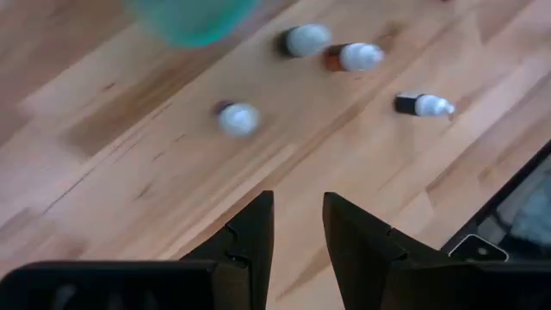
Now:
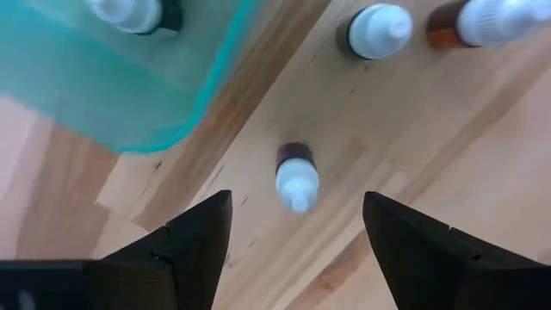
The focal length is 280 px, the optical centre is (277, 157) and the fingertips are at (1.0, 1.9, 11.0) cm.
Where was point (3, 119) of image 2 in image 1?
out of view
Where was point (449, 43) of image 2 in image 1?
[335, 66]
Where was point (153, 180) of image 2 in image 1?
[99, 98]
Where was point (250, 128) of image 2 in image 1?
[200, 81]
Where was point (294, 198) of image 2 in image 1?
[240, 127]
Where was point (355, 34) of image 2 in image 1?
[293, 37]
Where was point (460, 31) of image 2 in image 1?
[341, 59]
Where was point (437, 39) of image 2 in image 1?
[330, 62]
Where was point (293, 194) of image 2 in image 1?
[240, 123]
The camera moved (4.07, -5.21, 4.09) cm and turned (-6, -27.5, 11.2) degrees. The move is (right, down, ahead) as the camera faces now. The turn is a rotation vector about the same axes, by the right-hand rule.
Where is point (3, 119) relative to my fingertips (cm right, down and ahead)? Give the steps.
In image 1: out of view, so can't triangulate
Estimated depth ≈ 13.9 cm
Right of the camera ≈ -13.8 cm
Down from the camera ≈ -1.9 cm
From the fingertips = (right, down, depth) − fingertips = (-13.8, -1.9, 13.9) − (1.0, 1.9, 11.0) = (-14.8, -3.8, 2.9) cm
Between the fingers? no
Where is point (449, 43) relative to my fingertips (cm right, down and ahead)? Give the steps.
In image 1: (335, 66)
Lens distortion: small
Corrected for the turn = (335, 66) rotated by (6, 27.5, -11.2) degrees = (481, -24)
Shift in y = -24 − 43 = -67 px
Pixels from centre = -24 − 157 = -181 px
Depth = (focal length × move down − pixels from centre × move ahead) / shift = (280 × (-5.21) − (-181) × 4.09) / (-67) = (-1458.8 − (-740.29)) / (-67) = -718.51 / (-67) = 10.7 cm
Right of the camera = (x − centre x) × depth / focal length = (449 − 277) × 10.7 / 280 = 6.6 cm
Down from the camera = (y − centre y) × depth / focal length = (43 − 157) × 10.7 / 280 = -4.4 cm
From the fingertips = (right, down, depth) − fingertips = (6.6, -4.4, 10.7) − (1.0, 1.9, 11.0) = (5.6, -6.3, -0.3) cm
Between the fingers? no
